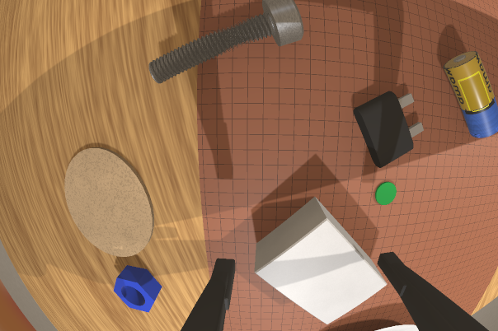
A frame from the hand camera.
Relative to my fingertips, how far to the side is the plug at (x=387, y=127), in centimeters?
Should be 5.2 centimeters to the right.

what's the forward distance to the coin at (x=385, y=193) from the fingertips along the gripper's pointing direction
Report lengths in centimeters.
About 4.3 centimeters, forward only.

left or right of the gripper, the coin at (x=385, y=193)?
Pretty sure it's right.

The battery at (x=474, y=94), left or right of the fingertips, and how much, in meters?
That's 0.124 meters to the right.

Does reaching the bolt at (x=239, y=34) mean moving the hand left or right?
Left.

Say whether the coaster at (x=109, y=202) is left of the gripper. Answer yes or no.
Yes

